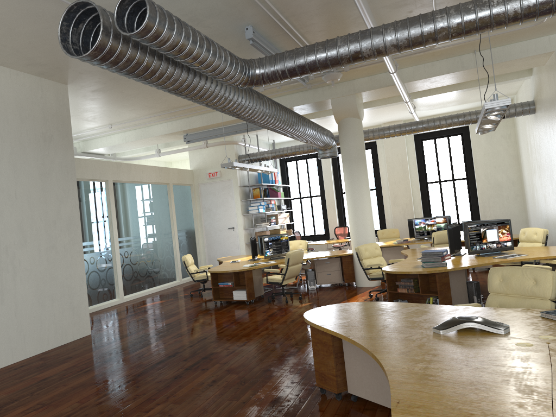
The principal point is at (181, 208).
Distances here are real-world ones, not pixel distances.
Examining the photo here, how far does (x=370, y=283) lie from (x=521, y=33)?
5.40 m

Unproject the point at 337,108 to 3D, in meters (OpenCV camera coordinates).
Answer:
(3.38, -2.18, 10.47)

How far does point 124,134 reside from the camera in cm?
1318

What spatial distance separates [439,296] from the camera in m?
6.85

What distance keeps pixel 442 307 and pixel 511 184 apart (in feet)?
42.1

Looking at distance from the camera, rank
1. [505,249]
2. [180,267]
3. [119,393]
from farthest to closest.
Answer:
[180,267], [505,249], [119,393]

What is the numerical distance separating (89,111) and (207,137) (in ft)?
10.9

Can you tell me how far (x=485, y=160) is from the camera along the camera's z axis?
14940 mm

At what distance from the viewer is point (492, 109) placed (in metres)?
6.52

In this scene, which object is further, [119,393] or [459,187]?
[459,187]

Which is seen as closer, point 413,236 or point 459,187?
point 413,236

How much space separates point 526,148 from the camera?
12.9m

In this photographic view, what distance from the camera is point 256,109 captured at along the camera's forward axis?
7551mm

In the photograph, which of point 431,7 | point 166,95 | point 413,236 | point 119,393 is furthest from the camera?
point 413,236

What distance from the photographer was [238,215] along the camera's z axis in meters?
15.0

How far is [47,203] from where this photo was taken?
789cm

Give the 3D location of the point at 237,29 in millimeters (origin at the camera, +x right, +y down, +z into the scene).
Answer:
(786, -2555, 6856)

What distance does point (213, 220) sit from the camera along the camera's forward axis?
1551 cm

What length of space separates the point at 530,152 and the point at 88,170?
36.7ft

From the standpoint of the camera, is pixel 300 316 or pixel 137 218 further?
pixel 137 218

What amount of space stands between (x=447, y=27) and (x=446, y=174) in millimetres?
19724

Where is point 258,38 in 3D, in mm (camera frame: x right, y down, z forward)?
(1092, -2435, 6888)

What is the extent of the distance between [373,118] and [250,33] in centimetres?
969
